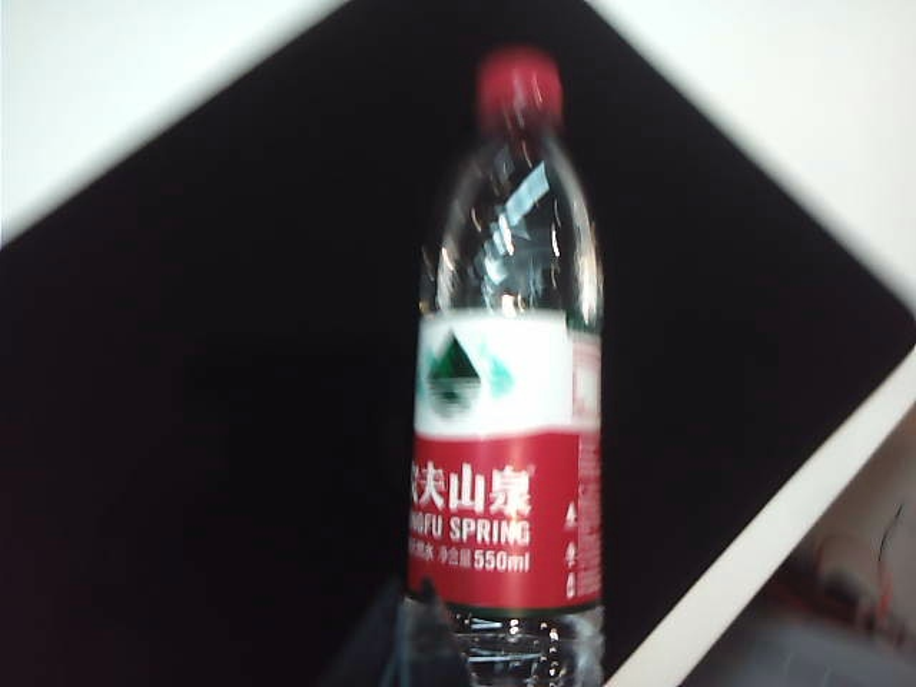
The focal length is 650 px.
Distance from the claw tips to the bottle located at (500, 430) is estimated at 10.7 centimetres.
